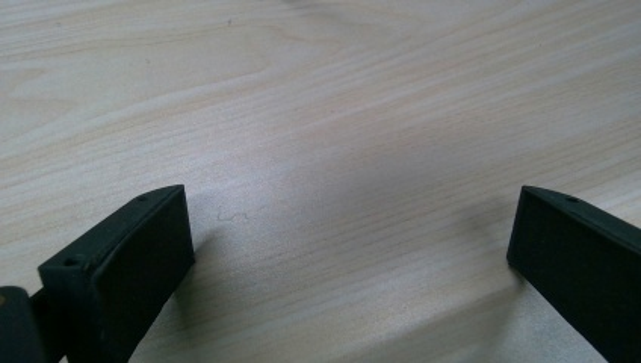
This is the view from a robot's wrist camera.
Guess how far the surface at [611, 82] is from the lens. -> approx. 140 mm
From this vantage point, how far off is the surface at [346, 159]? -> approx. 121 mm
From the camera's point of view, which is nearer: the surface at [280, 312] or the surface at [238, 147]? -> the surface at [280, 312]
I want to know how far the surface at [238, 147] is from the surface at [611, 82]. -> approx. 160 mm
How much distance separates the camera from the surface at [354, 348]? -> approx. 94 mm
